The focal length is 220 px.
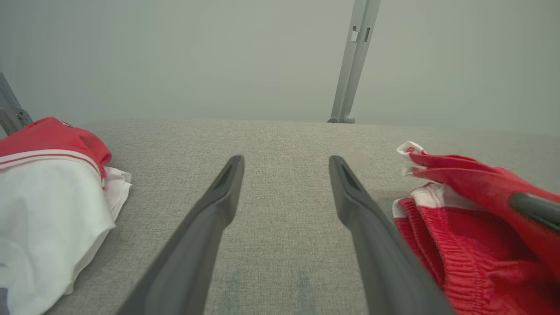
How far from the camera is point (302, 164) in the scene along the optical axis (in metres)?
0.26

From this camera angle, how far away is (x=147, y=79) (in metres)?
0.59

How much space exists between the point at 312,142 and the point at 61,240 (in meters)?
0.27

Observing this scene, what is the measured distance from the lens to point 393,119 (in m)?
0.72

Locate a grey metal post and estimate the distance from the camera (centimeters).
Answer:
(352, 61), 60.2 centimeters

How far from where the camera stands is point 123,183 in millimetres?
201

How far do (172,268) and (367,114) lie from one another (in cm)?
74.2

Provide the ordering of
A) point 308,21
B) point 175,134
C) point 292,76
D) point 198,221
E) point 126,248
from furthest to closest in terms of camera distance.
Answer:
point 292,76 > point 308,21 > point 175,134 > point 126,248 > point 198,221

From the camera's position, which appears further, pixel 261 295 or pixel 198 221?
pixel 261 295

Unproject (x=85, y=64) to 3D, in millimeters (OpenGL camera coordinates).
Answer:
(-531, 234, -557)

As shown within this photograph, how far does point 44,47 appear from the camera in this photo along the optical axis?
1.721 feet

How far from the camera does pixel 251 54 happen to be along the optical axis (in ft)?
1.87

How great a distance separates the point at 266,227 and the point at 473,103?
2.813ft

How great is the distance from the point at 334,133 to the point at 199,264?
12.25 inches

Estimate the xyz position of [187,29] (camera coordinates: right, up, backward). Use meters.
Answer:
(-0.232, 0.302, -0.529)

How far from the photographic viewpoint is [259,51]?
568 millimetres

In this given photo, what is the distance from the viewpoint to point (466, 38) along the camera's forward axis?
1.900 ft

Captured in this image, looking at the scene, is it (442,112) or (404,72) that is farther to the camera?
(442,112)

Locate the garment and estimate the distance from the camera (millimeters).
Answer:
(464, 227), 150 millimeters
